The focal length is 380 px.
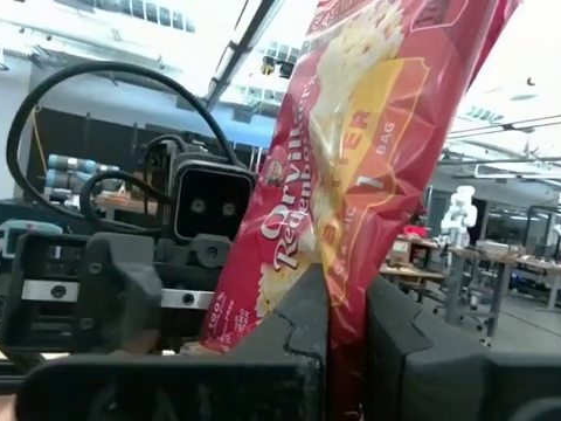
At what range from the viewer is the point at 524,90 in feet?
14.950

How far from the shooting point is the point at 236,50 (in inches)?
171.17

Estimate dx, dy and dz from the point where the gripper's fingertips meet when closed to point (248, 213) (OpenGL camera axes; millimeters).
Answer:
(-26, 18, -36)

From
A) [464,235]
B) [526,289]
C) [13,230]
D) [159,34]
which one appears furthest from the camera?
[526,289]

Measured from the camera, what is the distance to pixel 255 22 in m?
3.763

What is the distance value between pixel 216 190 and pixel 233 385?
0.643ft

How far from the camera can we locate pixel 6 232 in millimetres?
2131

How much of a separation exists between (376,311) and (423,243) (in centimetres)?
391.1

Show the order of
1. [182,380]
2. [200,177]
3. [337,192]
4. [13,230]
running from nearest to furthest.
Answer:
[182,380] < [337,192] < [200,177] < [13,230]

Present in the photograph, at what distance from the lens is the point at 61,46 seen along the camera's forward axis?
4957 millimetres

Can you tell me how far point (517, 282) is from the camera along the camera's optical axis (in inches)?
220.76

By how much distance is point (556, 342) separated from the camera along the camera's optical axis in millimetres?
3877

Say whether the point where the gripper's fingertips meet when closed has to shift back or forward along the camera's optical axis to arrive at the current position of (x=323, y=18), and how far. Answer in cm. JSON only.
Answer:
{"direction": "forward", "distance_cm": 3.3}

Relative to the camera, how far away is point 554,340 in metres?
3.908

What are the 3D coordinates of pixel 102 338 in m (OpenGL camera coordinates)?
(-0.078, -0.056, -0.168)

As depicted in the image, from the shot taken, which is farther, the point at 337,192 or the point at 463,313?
the point at 463,313

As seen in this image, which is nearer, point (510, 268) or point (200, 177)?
point (200, 177)

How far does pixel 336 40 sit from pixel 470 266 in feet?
13.754

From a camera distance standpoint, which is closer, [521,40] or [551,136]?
[521,40]

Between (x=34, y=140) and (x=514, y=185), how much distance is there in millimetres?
6063

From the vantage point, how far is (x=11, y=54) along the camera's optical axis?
4994 millimetres

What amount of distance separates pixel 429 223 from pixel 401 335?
4963 mm

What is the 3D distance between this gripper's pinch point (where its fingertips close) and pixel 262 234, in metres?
0.031

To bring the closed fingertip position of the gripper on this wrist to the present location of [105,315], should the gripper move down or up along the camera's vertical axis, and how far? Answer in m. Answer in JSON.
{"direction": "down", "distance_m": 0.027}

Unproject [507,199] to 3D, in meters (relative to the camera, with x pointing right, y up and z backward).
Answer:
(3.175, 0.154, -5.161)

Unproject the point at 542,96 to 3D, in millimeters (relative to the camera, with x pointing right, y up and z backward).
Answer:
(3277, 1423, -4593)

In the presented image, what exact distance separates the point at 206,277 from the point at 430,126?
153 mm
